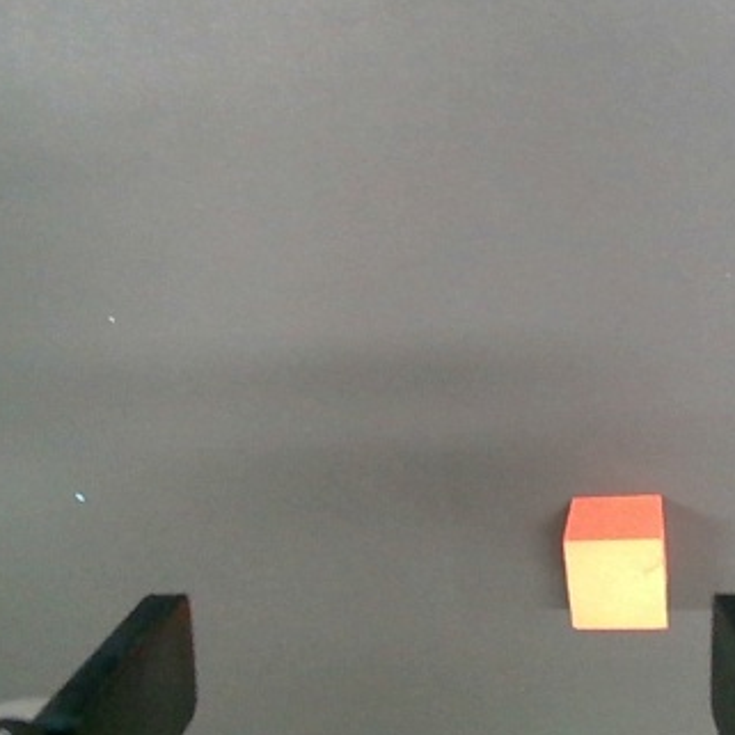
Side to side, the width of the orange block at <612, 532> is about 6.1 centimetres.
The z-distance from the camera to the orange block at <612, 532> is 55.8 centimetres.
